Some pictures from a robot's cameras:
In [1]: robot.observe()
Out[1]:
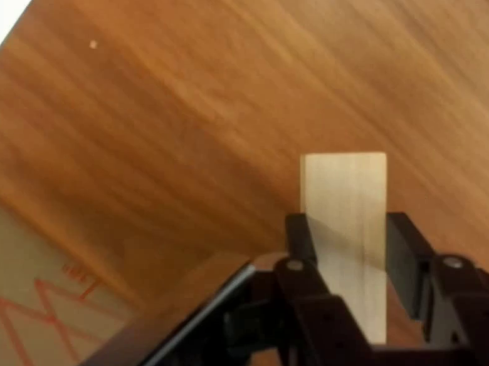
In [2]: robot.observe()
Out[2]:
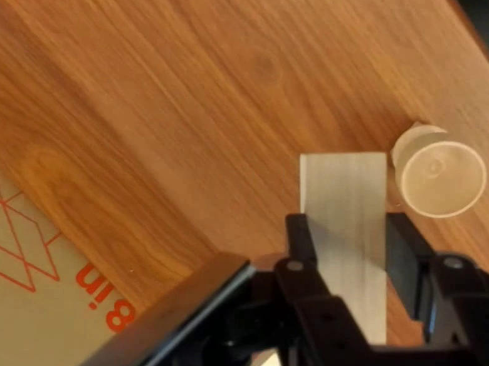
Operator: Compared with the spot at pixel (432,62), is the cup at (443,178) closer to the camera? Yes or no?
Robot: yes
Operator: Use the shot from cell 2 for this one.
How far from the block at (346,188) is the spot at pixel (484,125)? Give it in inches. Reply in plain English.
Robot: I get 7.4 inches.
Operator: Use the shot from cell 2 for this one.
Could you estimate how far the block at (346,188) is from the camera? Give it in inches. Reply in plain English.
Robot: It's about 6.9 inches away.
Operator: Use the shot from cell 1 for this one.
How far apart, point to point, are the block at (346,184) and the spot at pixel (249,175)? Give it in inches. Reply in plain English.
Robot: I'd say 2.6 inches.
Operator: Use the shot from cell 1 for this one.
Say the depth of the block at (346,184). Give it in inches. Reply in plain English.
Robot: 6.9 inches from the camera.
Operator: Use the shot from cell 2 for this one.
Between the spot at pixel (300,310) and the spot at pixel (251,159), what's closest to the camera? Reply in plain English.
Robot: Should be the spot at pixel (300,310).
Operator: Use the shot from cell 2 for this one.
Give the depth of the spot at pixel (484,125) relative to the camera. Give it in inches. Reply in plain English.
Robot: That's 12.2 inches.
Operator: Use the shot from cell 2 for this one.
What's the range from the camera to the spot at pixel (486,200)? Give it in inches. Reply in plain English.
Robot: Estimated at 12.9 inches.
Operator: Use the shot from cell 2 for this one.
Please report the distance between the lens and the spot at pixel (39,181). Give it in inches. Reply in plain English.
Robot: That's 15.2 inches.
